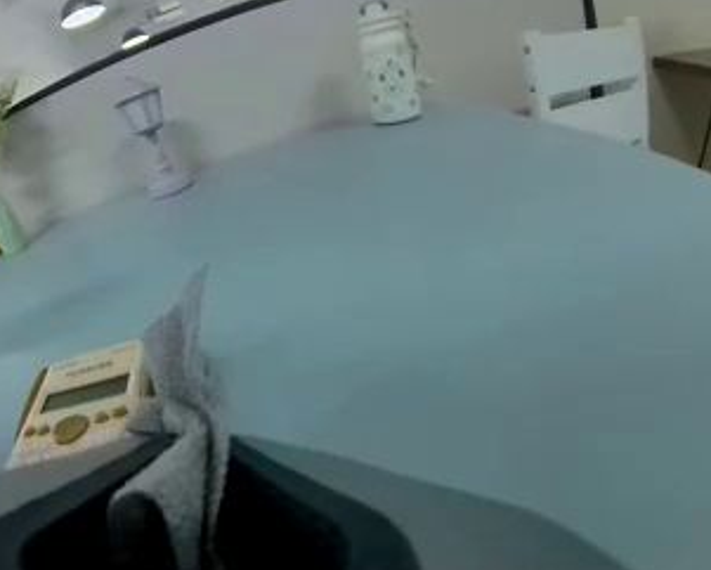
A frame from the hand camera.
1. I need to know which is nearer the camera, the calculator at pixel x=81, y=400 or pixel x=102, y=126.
The calculator at pixel x=81, y=400.
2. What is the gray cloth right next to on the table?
The beige device with a small screen
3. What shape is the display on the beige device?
A rectangle
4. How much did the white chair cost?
The photo can't tell us how much the white chair cost.
